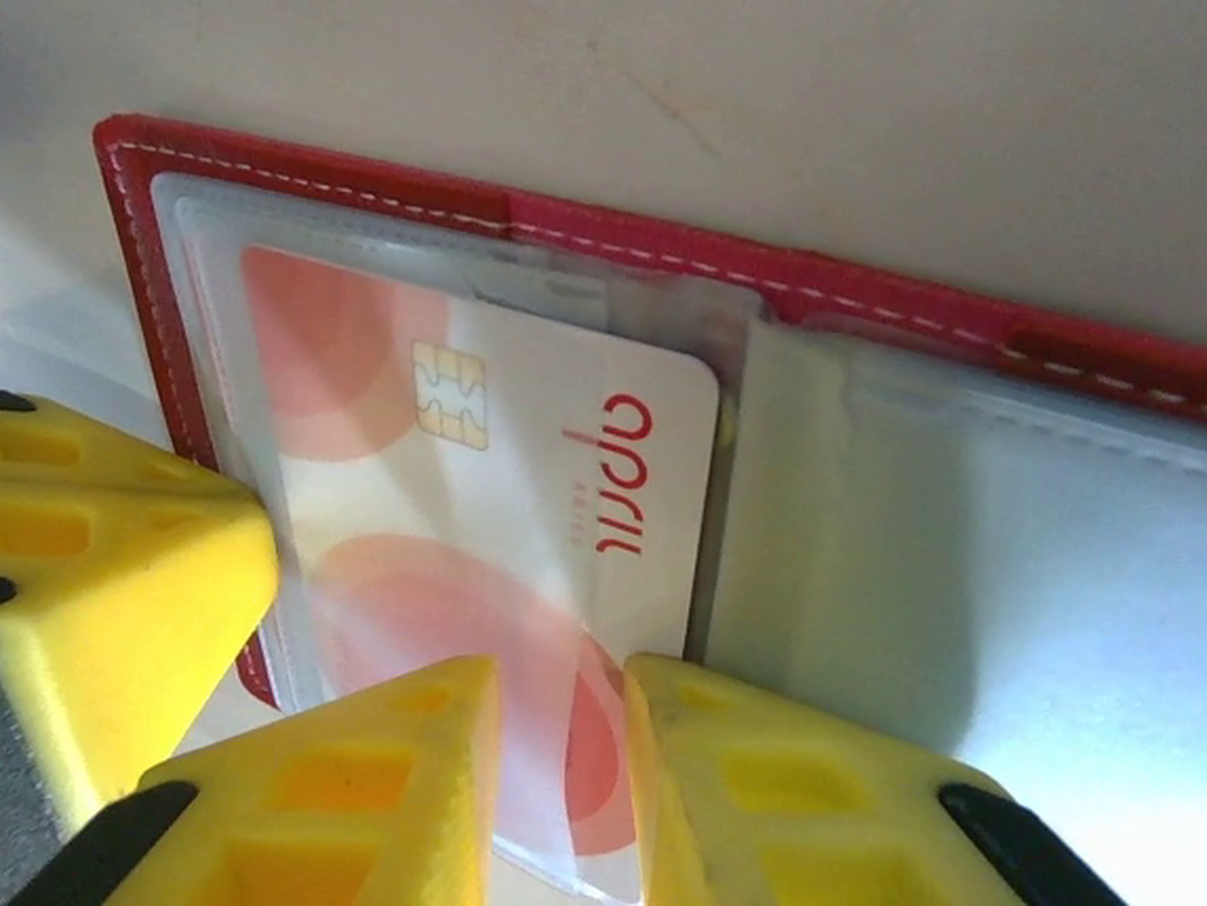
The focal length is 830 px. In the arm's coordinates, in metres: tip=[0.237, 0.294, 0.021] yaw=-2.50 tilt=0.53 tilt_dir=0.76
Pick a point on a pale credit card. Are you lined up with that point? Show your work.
Pale credit card: pixel (498, 468)
Where the gripper would land: (588, 668)
Error right in the picture ≈ -0.011 m
Error up in the picture ≈ 0.025 m
Picture right, in the arm's axes = (cos(yaw), sin(yaw)) = (cos(-2.50), sin(-2.50)) = (-0.801, -0.598)
Picture up, in the arm's axes = (-sin(yaw), cos(yaw)) = (0.598, -0.801)
Move = error right · picture right + error up · picture up = -0.011 · (-0.801, -0.598) + 0.025 · (0.598, -0.801) = (0.024, -0.013) m
Goal = tip + move = (0.237, 0.294) + (0.024, -0.013) = (0.261, 0.281) m
Length of the move = √(0.024² + (-0.013)²) = 0.027 m
Lined up (within 0.02 m)? 0.027 ≥ 0.02, so no
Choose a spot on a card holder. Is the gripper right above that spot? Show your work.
Card holder: pixel (970, 553)
Where the gripper would land: (588, 668)
Error right in the picture ≈ 0.035 m
Error up in the picture ≈ 0.033 m
Picture right, in the arm's axes = (cos(yaw), sin(yaw)) = (cos(-2.50), sin(-2.50)) = (-0.801, -0.598)
Picture up, in the arm's axes = (-sin(yaw), cos(yaw)) = (0.598, -0.801)
Move = error right · picture right + error up · picture up = 0.035 · (-0.801, -0.598) + 0.033 · (0.598, -0.801) = (-0.008, -0.047) m
Goal = tip + move = (0.237, 0.294) + (-0.008, -0.047) = (0.229, 0.247) m
Length of the move = √((-0.008)² + (-0.047)²) = 0.048 m
Lined up (within 0.02 m)? 0.048 ≥ 0.02, so no
